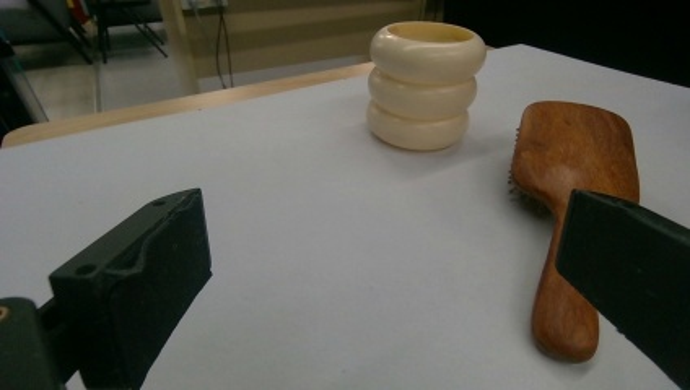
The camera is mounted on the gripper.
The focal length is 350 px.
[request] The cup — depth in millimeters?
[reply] ~304 mm.
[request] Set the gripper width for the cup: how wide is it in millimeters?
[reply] ~97 mm.
